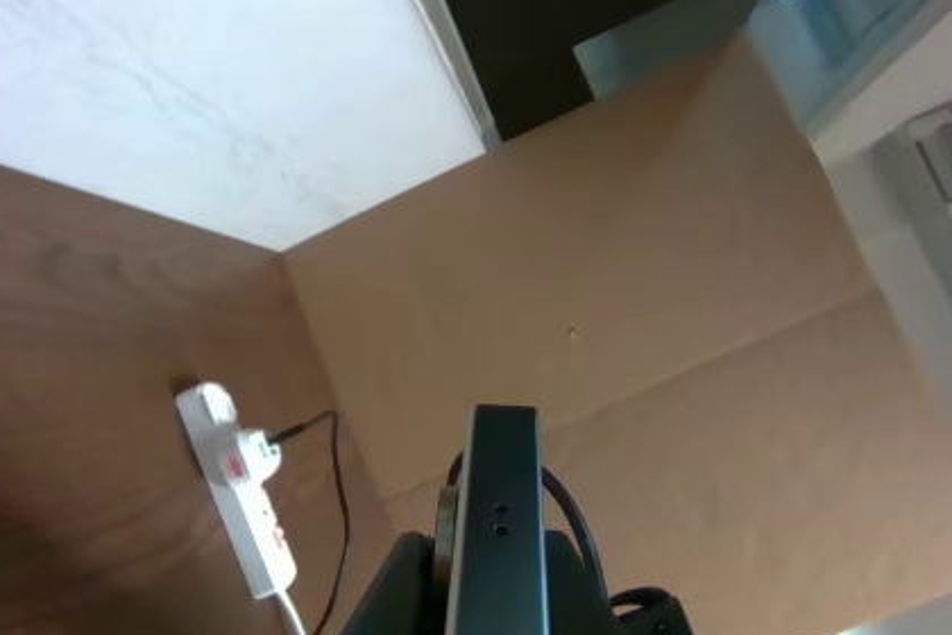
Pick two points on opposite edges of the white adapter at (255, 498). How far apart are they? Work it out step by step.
Real size ~ 20.5 cm
Endpoints: (207, 383), (290, 582)
Apparent size = sqrt((290 - 207)**2 + (582 - 383)**2) = 216 px
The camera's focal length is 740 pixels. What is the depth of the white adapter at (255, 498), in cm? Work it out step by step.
Distance from the camera = focal length * real size / apparent size = 740 * 20.5 / 216 = 70.2 cm
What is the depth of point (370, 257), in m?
1.118
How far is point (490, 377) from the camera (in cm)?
107.7
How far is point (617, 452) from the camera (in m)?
1.043
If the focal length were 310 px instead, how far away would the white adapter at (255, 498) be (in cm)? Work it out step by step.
Distance from the camera = focal length * real size / apparent size = 310 * 20.5 / 216 = 29.4 cm
